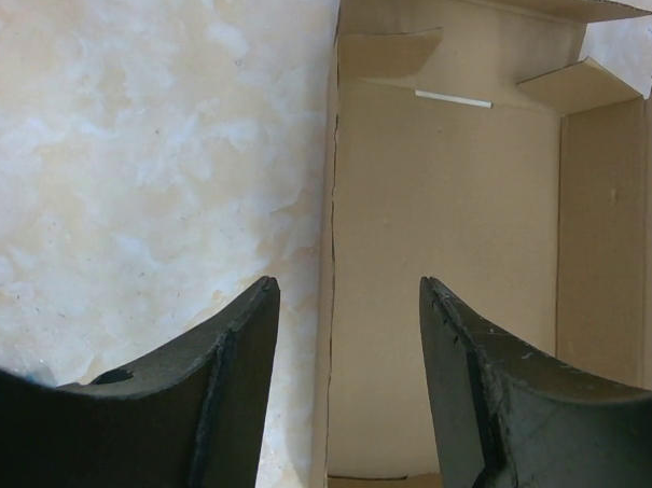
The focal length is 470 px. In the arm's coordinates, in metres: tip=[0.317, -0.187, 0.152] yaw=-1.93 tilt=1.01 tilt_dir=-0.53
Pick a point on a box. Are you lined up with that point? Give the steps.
Box: pixel (590, 203)
Spot straight below the gripper: (287, 286)
Gap right in the image ≈ 0.206 m
Gap up in the image ≈ 0.059 m
Image right, in the arm's axes = (cos(yaw), sin(yaw)) = (cos(-1.93), sin(-1.93)) = (-0.352, -0.936)
Image up, in the arm's axes = (-sin(yaw), cos(yaw)) = (0.936, -0.352)
Move = gap right × image right + gap up × image up = 0.206 × (-0.352, -0.936) + 0.059 × (0.936, -0.352) = (-0.017, -0.214) m
Target = tip + move = (0.317, -0.187) + (-0.017, -0.214) = (0.300, -0.401) m
Length of the move = √((-0.017)² + (-0.214)²) = 0.215 m
Lined up (within 0.02 m)? 0.215 ≥ 0.02, so no
